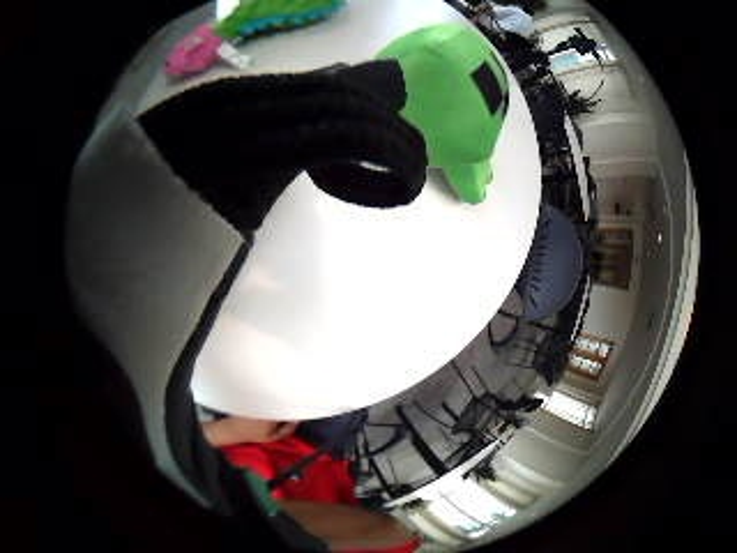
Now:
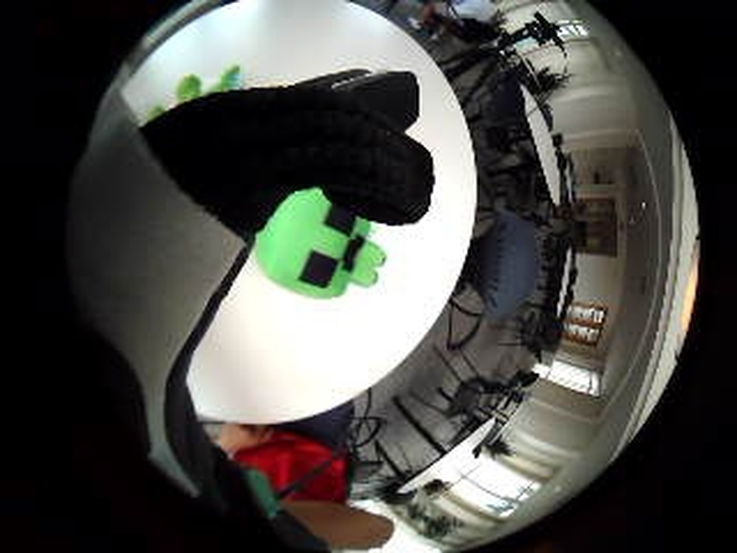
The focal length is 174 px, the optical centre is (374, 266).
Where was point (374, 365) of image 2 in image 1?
[445, 335]
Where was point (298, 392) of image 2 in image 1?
[334, 367]
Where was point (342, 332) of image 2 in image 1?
[418, 276]
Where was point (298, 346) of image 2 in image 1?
[355, 285]
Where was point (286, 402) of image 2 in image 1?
[311, 381]
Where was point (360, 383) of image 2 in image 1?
[423, 361]
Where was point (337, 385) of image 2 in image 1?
[394, 361]
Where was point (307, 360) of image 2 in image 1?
[362, 312]
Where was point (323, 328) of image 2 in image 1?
[397, 263]
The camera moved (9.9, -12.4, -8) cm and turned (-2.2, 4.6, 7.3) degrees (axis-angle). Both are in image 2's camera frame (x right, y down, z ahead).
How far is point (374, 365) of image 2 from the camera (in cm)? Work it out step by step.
In image 1: (445, 335)
Lens distortion: too large to triangulate
Depth ≈ 32.9 cm
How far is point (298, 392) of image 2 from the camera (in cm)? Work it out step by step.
In image 1: (334, 367)
Lens distortion: too large to triangulate
Depth ≈ 27.2 cm
